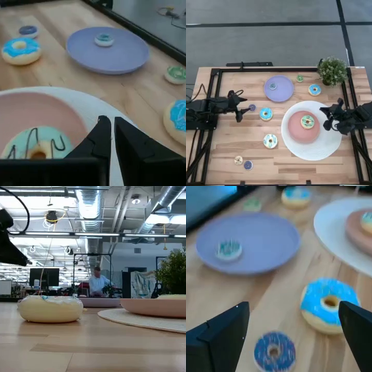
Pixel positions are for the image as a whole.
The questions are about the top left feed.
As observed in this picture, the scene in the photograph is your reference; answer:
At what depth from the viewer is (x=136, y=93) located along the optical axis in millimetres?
335

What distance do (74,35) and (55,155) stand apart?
322 mm

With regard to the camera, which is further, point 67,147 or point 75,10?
point 75,10

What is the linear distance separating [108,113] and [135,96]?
2.85 inches

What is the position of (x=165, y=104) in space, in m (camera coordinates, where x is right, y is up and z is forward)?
(0.140, -0.022, 0.320)

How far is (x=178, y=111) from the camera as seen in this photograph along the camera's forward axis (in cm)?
26.1

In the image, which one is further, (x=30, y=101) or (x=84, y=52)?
(x=84, y=52)

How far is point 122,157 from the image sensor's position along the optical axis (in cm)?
8.3

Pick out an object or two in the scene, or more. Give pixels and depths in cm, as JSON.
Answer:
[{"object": "yellow-green striped donut", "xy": [36, 145], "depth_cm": 21.3}]

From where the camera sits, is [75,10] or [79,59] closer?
[79,59]

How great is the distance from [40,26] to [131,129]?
0.517 metres

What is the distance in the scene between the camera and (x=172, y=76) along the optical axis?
1.172 feet

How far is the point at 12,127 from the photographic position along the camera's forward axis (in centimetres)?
25.6

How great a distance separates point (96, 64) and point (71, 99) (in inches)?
4.53

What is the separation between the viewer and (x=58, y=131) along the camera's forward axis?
0.227 m

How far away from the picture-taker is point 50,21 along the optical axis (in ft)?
1.768

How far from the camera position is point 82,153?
0.202 ft

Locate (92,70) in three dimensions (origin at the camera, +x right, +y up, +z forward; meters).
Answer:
(-0.002, 0.046, 0.350)
